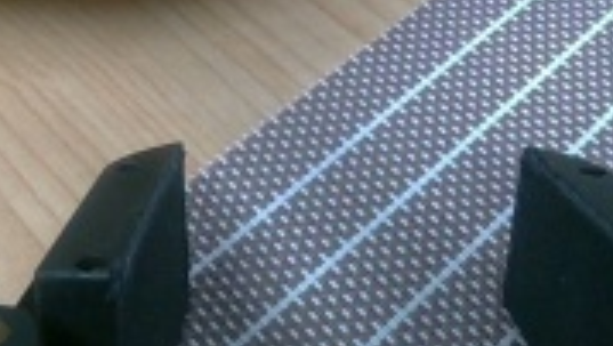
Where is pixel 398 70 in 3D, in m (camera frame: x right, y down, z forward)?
(0.016, -0.018, 0.131)

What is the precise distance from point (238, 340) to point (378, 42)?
59 millimetres

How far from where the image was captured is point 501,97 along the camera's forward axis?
12.8cm

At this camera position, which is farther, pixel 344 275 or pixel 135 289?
pixel 344 275

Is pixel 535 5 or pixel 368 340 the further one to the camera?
pixel 535 5

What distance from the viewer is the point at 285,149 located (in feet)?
0.400

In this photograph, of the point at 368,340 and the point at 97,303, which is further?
the point at 368,340

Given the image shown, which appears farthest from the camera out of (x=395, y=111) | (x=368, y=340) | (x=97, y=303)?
(x=395, y=111)

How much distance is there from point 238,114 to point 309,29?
2.3 cm

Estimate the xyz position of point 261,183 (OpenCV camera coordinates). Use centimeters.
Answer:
(-0.7, 0.2, 11.9)

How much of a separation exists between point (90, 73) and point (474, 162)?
0.067 meters

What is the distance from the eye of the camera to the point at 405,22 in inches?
5.37

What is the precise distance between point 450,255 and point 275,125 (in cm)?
3.5

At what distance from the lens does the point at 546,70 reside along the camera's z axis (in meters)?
0.132

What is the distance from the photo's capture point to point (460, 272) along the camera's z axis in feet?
0.367

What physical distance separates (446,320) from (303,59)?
52 millimetres

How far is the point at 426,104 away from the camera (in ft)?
0.418

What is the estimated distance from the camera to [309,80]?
129 millimetres

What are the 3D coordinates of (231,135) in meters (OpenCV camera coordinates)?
(-0.013, -0.006, 0.123)

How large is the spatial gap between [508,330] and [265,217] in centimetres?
3.9

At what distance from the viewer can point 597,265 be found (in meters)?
0.077

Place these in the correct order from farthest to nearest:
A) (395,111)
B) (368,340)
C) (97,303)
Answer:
(395,111), (368,340), (97,303)

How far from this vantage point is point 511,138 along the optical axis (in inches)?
4.90
